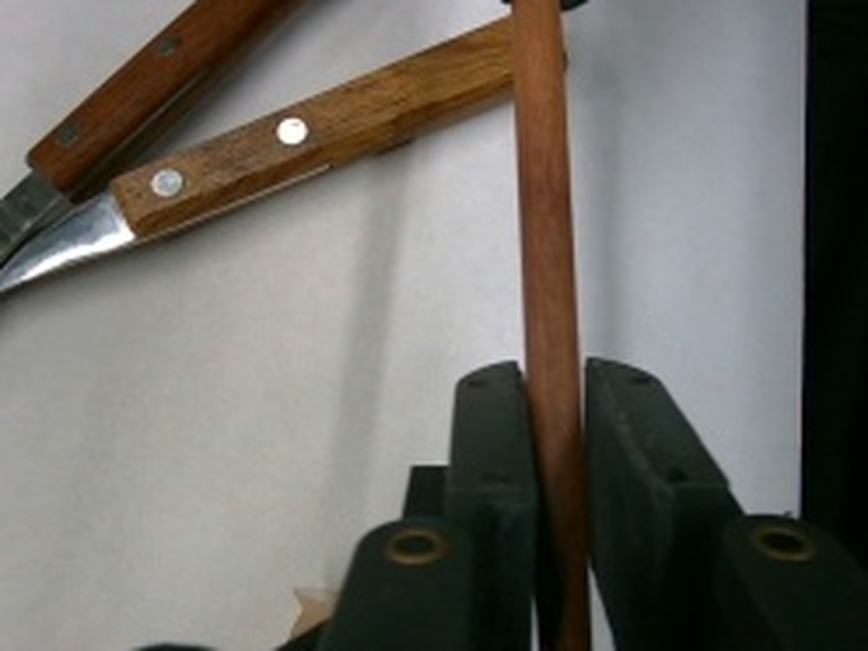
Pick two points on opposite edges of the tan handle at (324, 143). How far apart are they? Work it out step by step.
Physical size ≈ 1.3 cm
Endpoints: (309, 104), (333, 166)
Size in pixels = sqrt((333 - 309)^2 + (166 - 104)^2) = 66 px
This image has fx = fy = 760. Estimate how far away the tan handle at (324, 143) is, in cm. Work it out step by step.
Distance = focal length * physical size / size in pixels = 760 * 1.3 / 66 = 15.0 cm
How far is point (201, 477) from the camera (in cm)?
14.8
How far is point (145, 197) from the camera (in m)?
0.148
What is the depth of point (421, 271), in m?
0.159
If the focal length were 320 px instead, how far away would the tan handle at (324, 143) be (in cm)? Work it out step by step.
Distance = focal length * physical size / size in pixels = 320 * 1.3 / 66 = 6.3 cm
